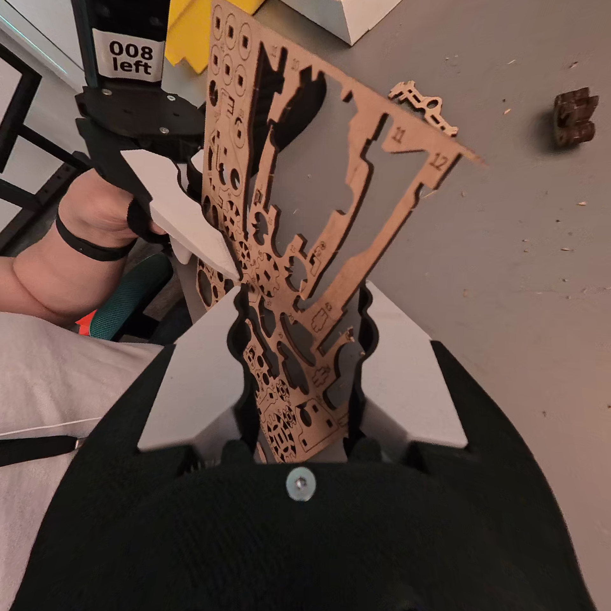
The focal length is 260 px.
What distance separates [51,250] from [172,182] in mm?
230

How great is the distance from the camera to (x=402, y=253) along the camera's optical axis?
0.551 feet

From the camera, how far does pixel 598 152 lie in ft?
0.448

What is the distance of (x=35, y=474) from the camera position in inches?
7.82

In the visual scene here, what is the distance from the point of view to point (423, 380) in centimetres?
7.7

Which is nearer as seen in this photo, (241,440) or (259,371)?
(241,440)

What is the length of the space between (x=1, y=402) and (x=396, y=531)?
0.314 metres

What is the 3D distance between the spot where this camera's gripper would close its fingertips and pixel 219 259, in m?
0.051

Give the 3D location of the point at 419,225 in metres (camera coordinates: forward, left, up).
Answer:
(0.168, -0.075, 0.052)

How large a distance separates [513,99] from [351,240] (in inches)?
5.15

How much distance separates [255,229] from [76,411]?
254 mm

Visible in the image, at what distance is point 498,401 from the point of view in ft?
0.421

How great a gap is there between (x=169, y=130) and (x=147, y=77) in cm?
4.6

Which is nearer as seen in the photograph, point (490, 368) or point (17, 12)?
point (490, 368)

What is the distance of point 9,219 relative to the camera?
1.341 metres

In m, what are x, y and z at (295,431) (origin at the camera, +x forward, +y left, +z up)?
(0.151, 0.006, -0.074)

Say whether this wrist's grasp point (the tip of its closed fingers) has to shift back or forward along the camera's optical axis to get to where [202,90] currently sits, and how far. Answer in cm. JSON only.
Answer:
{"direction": "forward", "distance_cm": 17.9}

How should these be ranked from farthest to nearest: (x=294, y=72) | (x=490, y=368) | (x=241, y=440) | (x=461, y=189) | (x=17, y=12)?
(x=17, y=12), (x=461, y=189), (x=490, y=368), (x=294, y=72), (x=241, y=440)

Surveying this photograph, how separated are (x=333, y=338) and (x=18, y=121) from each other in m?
0.808

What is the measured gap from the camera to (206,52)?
32.8 centimetres

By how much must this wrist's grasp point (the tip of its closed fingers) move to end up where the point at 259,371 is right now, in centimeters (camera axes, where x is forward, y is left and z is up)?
(1.7, 2.9, -5.7)

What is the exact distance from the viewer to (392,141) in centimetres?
7.4

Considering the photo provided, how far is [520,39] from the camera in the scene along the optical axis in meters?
0.170

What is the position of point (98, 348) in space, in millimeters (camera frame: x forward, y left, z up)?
(296, 239, -50)

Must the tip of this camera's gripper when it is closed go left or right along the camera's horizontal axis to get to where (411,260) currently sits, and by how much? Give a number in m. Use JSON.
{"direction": "right", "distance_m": 0.070}

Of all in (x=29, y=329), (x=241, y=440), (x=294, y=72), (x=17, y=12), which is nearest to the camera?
(x=241, y=440)

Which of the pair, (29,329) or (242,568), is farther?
(29,329)
